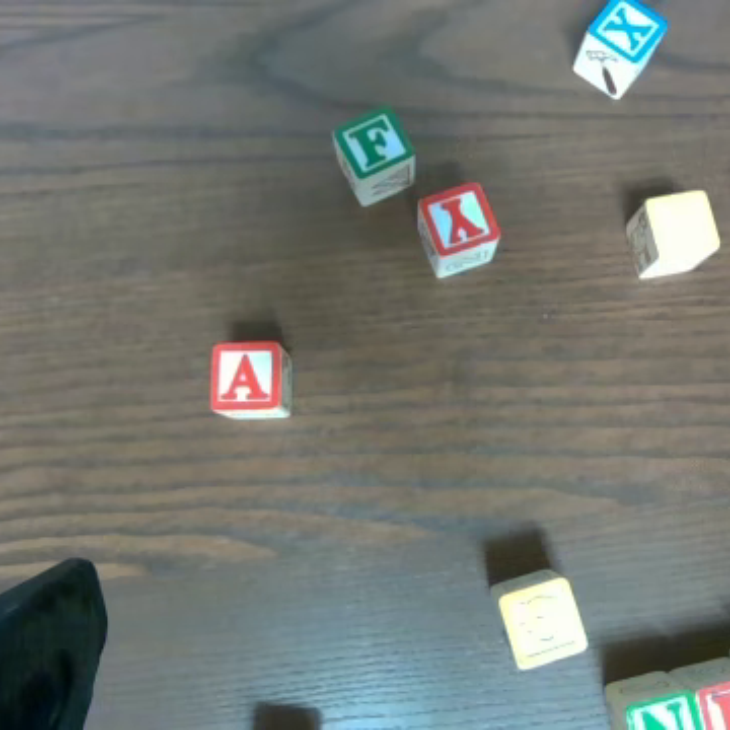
**Question:** Planning a pinch grasp on the green-lettered cube at (374, 144): how wide is it? Give it in cm. Leave out the unit.
**Answer:** 3.4

**Question:** The yellow-faced cube at (536, 597): how wide? Give it in cm. Leave out the unit.
**Answer:** 3.0

**Question:** What distance is the yellow-faced cube at (536, 597) from the camera at? Give it in cm. Leave out the unit.
**Answer:** 27.2

